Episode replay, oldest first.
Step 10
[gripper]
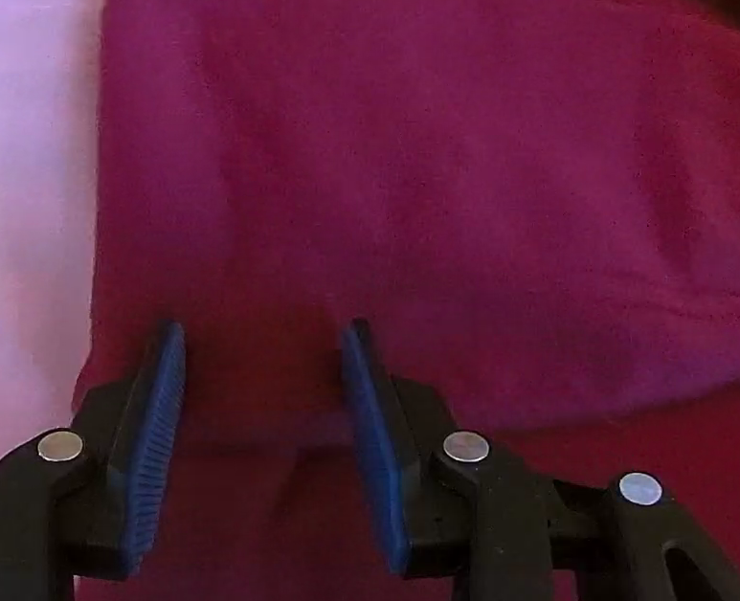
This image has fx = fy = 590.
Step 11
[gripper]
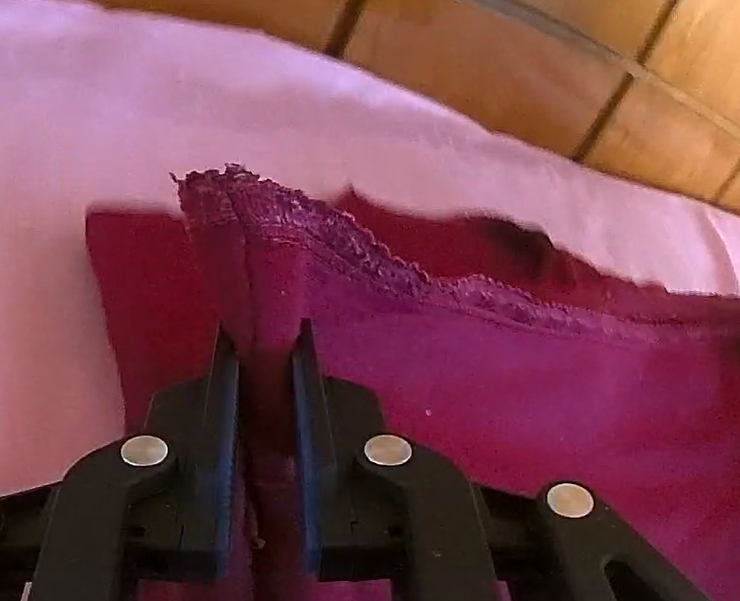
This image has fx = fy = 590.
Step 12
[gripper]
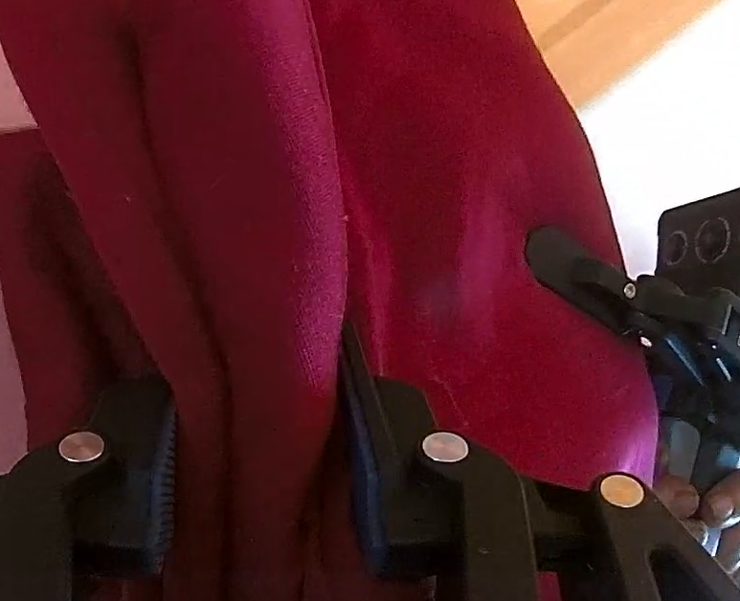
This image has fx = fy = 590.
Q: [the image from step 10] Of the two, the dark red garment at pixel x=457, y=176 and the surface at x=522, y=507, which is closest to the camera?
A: In the depth comparison of the dark red garment at pixel x=457, y=176 and the surface at x=522, y=507, the closer one is the surface at x=522, y=507.
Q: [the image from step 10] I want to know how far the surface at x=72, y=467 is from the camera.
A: In camera coordinates, the surface at x=72, y=467 has a depth of 71 mm.
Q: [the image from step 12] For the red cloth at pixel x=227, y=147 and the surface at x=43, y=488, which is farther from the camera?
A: Between the red cloth at pixel x=227, y=147 and the surface at x=43, y=488, the more distant from the lens is the red cloth at pixel x=227, y=147.
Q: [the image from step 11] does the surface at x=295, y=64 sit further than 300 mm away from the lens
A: Yes.
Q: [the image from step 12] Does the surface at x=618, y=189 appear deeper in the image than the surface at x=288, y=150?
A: Yes.
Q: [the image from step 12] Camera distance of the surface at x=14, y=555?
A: Seen from the camera, the surface at x=14, y=555 lies at a depth of 63 mm.
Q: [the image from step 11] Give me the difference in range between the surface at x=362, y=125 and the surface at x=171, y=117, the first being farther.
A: Seen from the camera, the surface at x=362, y=125 lies further off than the surface at x=171, y=117 by about 120 mm.
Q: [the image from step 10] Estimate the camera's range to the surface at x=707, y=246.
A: The depth of the surface at x=707, y=246 is 152 mm.
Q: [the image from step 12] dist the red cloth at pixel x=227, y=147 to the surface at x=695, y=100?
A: As the crow flies, the red cloth at pixel x=227, y=147 to the surface at x=695, y=100 is 1386 mm.
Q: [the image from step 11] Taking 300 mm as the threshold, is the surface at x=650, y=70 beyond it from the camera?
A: Yes.
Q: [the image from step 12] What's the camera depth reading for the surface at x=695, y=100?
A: By my estimate, the surface at x=695, y=100 is 1168 mm from the camera.
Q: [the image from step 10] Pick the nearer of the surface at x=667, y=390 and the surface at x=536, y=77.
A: Between the surface at x=667, y=390 and the surface at x=536, y=77, the one closer to the camera is the surface at x=667, y=390.
